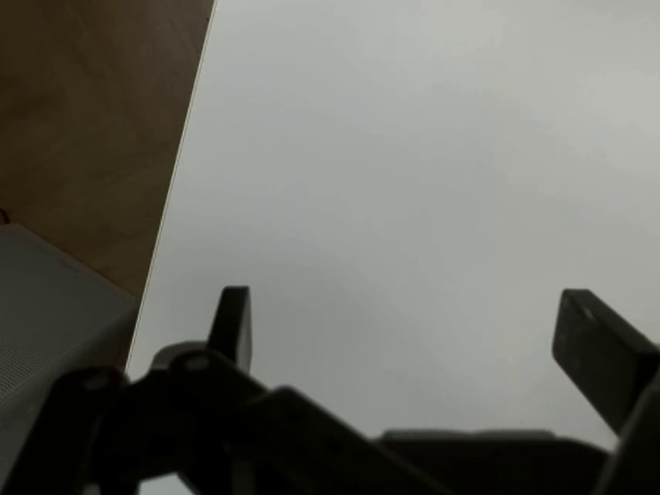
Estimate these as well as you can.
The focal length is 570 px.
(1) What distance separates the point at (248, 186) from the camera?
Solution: 399 millimeters
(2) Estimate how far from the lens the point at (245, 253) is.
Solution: 408 millimeters
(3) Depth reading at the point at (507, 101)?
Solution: 379 millimeters
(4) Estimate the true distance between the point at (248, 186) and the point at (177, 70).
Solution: 785 millimeters
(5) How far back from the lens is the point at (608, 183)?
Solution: 384 millimeters
